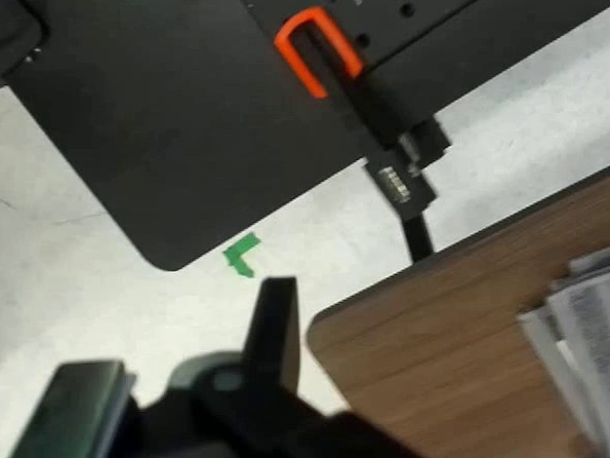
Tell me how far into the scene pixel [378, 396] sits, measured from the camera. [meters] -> That's 0.514 m.
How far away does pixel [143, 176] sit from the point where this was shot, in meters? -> Around 0.407 m.
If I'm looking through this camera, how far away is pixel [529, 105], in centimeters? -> Maybe 102.1 cm.
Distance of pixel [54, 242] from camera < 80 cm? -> No
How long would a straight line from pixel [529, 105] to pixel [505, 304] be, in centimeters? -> Best guess: 62.5 cm.
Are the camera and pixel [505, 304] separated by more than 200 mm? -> Yes
